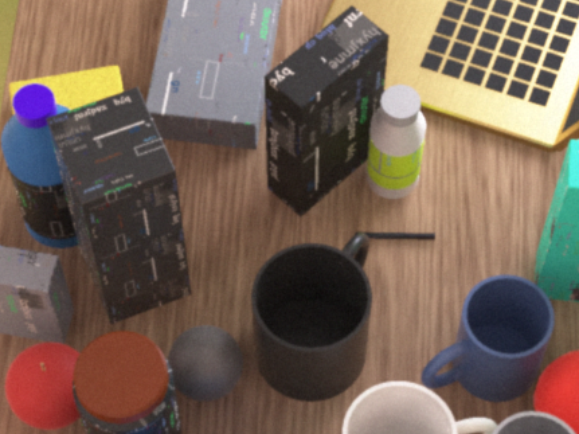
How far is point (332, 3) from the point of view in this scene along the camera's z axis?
1.36m

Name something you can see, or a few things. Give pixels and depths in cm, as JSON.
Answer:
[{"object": "mug", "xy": [312, 316], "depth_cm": 122.6}]

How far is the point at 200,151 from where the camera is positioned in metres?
1.30

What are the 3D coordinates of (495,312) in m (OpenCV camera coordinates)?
(0.157, 0.073, 1.203)

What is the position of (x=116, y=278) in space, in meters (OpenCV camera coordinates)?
(-0.128, 0.046, 1.167)

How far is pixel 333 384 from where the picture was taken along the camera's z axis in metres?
1.18

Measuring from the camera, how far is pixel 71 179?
3.506ft

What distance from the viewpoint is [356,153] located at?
1271mm

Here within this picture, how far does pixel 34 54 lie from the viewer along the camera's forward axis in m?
1.35

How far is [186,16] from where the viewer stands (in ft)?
4.33

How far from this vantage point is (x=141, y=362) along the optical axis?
107.6 centimetres

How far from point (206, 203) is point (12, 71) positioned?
21.0 centimetres
